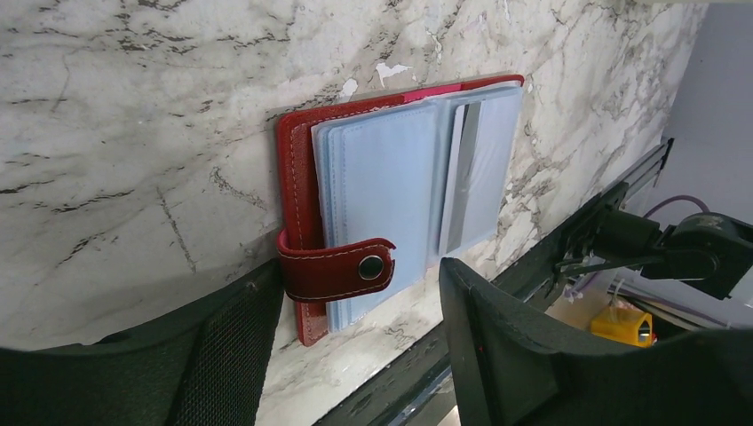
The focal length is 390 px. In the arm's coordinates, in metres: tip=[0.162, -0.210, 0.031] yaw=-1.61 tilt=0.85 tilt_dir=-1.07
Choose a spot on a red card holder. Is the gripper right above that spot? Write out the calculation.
Red card holder: at (325, 280)
Going straight down, the gripper lands at: (361, 265)
Error right in the picture ~ -0.017 m
Error up in the picture ~ 0.001 m
Picture right, in the arm's axes = (cos(yaw), sin(yaw)) = (cos(-1.61), sin(-1.61)) = (-0.039, -0.999)
Picture up, in the arm's axes = (-sin(yaw), cos(yaw)) = (0.999, -0.039)
Move = error right * picture right + error up * picture up = -0.017 * (-0.039, -0.999) + 0.001 * (0.999, -0.039) = (0.002, 0.017) m
New position = tip + move = (0.162, -0.210) + (0.002, 0.017) = (0.164, -0.193) m
Distance to move = sqrt(0.002**2 + 0.017**2) = 0.017 m
Lined up (within 0.02 m)? 0.017 < 0.02, so yes
